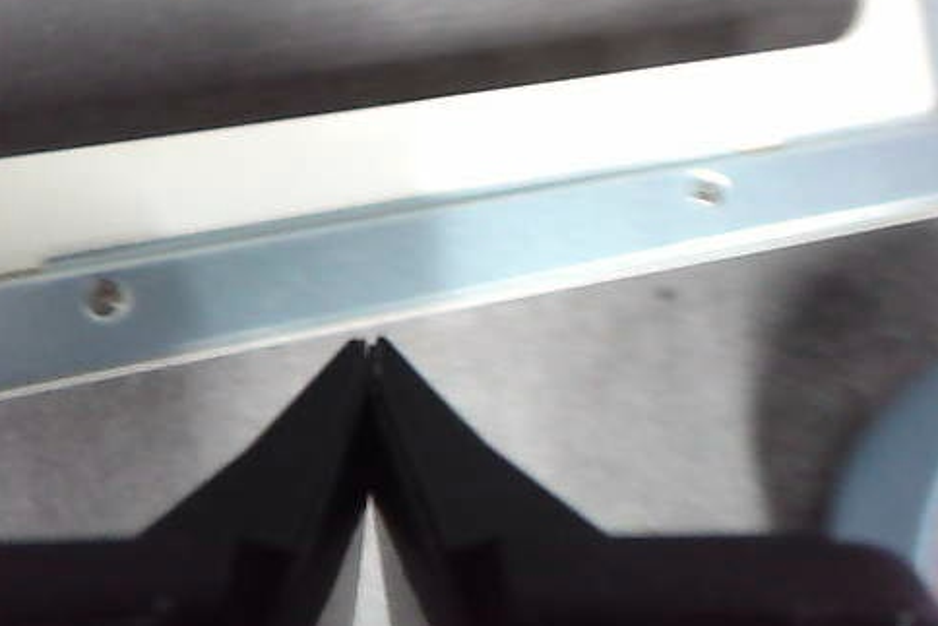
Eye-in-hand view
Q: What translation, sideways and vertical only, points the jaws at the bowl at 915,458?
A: Move 0.120 meters right and 0.053 meters down to align with the bowl at 915,458.
